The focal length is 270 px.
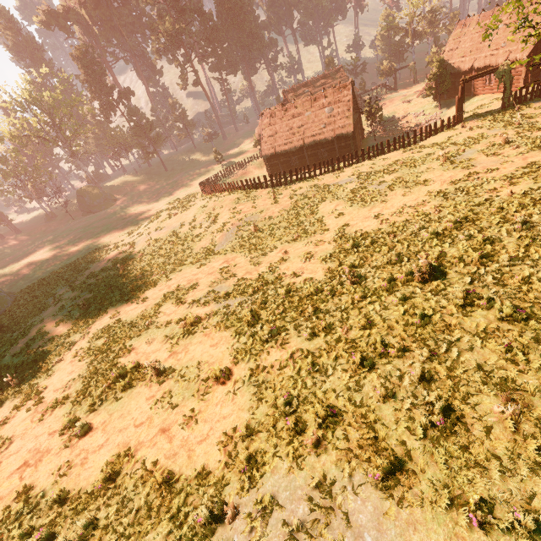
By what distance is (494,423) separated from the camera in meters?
4.86

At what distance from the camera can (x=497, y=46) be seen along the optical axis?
3053 centimetres

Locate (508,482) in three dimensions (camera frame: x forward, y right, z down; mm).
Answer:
(4141, 3642, 3241)

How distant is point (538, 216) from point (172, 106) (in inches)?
2869

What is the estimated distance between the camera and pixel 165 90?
3029 inches

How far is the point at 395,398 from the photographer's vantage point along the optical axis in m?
6.04

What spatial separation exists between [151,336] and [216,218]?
13.3 metres

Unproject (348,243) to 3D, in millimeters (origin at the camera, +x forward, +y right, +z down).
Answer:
(15102, 4365, -1534)

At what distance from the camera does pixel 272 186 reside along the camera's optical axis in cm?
2681

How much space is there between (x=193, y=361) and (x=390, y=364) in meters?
7.58

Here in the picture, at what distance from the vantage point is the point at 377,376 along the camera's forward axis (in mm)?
6734

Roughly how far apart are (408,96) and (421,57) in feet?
128

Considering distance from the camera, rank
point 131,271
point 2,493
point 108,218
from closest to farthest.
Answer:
point 2,493 < point 131,271 < point 108,218

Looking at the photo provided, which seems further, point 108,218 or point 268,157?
point 108,218

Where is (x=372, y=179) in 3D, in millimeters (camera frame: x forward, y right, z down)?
(21281, 8014, -7149)

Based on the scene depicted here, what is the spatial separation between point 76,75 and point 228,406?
288 ft

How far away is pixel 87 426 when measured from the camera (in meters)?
10.0

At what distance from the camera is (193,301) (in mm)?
15422

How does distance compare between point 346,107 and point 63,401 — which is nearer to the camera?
point 63,401

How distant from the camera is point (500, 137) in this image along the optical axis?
64.4ft

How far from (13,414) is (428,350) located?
17.5 meters

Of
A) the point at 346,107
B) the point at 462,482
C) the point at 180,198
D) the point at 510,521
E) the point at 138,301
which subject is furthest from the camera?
the point at 180,198
